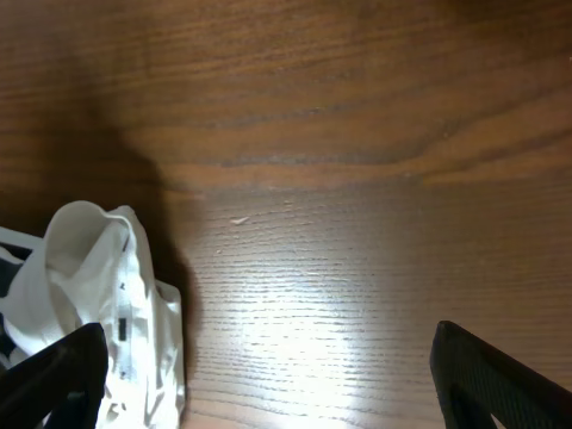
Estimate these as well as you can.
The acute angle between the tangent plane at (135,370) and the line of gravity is 74°.
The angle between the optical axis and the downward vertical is 16°.
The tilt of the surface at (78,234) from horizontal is 49°.
